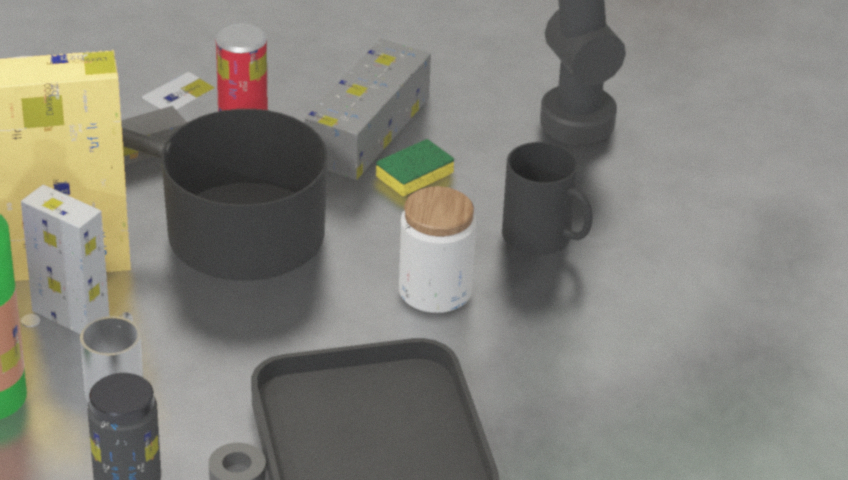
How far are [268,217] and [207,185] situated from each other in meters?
0.209

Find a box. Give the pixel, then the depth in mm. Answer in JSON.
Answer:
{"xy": [65, 258], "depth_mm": 2425}

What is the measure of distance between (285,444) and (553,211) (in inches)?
18.51

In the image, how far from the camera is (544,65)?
296.1cm

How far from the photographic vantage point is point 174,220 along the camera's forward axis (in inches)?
101.19

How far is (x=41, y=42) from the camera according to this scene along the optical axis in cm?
296.5

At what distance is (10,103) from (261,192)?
1.342ft

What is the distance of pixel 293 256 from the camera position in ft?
8.457

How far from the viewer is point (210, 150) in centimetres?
267.4

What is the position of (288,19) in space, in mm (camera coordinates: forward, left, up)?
(3032, 192, 312)

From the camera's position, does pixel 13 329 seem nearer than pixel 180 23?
Yes

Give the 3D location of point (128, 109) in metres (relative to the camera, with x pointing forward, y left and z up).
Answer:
(2.845, 0.392, 0.173)

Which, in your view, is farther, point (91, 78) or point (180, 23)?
point (180, 23)

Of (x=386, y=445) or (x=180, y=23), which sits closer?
(x=386, y=445)

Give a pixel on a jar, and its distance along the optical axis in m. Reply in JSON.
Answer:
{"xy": [124, 428], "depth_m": 2.209}

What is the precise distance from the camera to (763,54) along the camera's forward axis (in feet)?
9.847

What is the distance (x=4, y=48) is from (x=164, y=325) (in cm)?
63.7

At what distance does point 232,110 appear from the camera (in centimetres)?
265.1

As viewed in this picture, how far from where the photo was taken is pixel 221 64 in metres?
2.773
